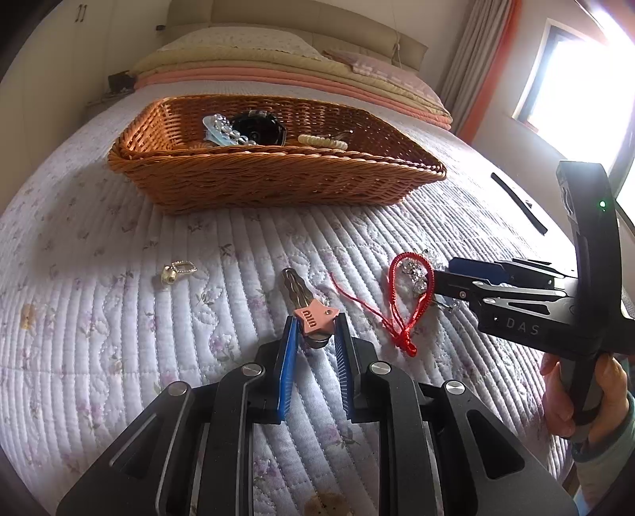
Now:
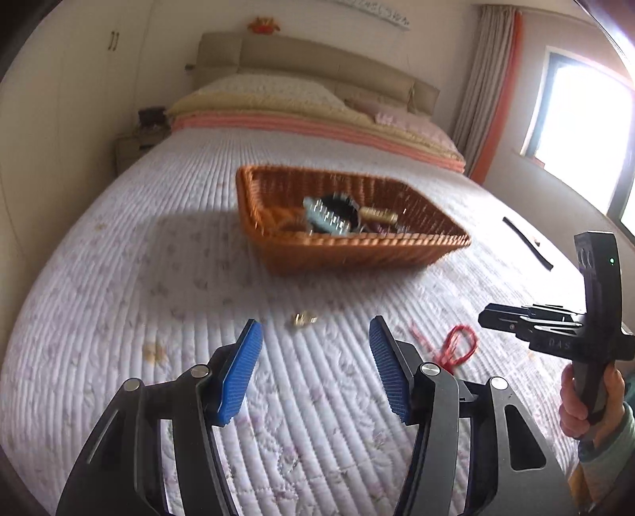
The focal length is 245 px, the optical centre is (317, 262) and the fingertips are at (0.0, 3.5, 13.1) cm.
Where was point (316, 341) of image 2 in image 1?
[187, 303]
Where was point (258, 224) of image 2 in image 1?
[134, 151]
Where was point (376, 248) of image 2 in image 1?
[293, 166]
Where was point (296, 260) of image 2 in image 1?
[179, 191]
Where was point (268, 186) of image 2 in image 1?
[188, 118]
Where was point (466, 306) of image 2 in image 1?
[439, 259]
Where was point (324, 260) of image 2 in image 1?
[223, 189]
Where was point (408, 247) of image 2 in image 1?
[344, 166]
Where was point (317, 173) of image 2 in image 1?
[248, 98]
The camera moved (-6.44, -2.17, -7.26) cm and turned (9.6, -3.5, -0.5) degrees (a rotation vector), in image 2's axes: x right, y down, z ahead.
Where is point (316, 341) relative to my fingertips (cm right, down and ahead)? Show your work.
Match in image 1: (187, 303)
Lens distortion: too large to triangulate
Estimated depth ~ 19.1 cm
Right of the camera = (x - centre x) * depth / focal length = (316 - 317) * 19.1 / 245 = -0.1 cm
Down from the camera = (y - centre y) * depth / focal length = (341 - 262) * 19.1 / 245 = 6.2 cm
Offset = (right, down, depth) - fingertips = (-0.1, 6.2, 19.1) - (0.0, 3.5, 13.1) = (-0.1, 2.7, 6.0) cm
Between the fingers? no
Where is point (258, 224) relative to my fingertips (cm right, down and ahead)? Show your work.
Match in image 1: (134, 151)
Lens distortion: too large to triangulate
Estimated depth ~ 19.0 cm
Right of the camera ~ -4.7 cm
Down from the camera ~ -3.1 cm
Offset = (right, down, depth) - fingertips = (-4.7, -3.1, 19.0) - (0.0, 3.5, 13.1) = (-4.7, -6.6, 5.9) cm
Between the fingers? no
